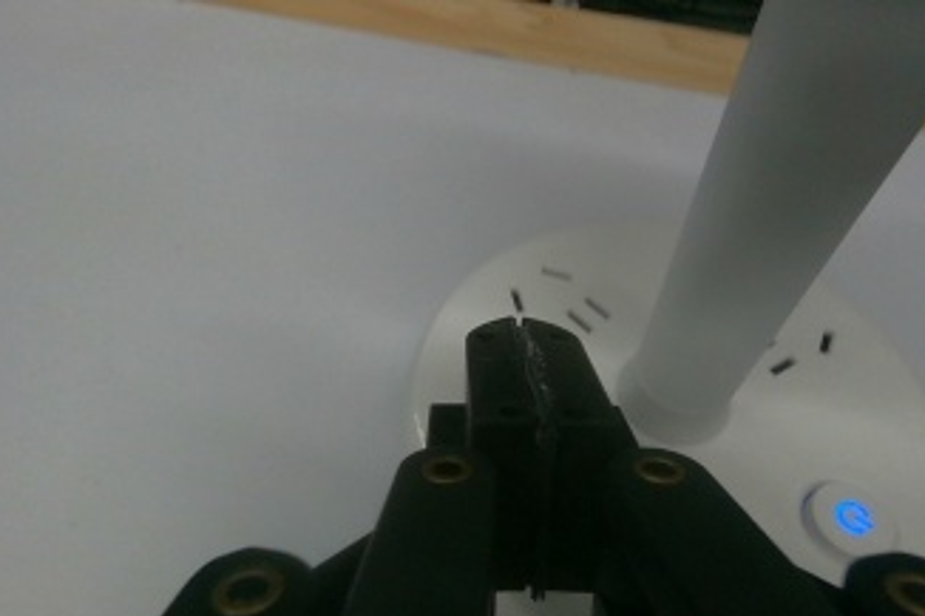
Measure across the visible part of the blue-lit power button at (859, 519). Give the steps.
True size ≈ 1.8 cm
Edge pixels: (804, 519), (892, 519)
Size in pixels = 892 − 804 = 88 px
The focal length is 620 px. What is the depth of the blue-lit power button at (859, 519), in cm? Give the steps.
Depth = focal length × true size / size in pixels = 620 × 1.8 / 88 = 12.7 cm
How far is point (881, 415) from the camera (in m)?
0.136
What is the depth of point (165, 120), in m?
0.247
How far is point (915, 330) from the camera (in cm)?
19.3
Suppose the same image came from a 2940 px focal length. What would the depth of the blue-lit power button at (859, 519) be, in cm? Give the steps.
Depth = focal length × true size / size in pixels = 2940 × 1.8 / 88 = 60.1 cm
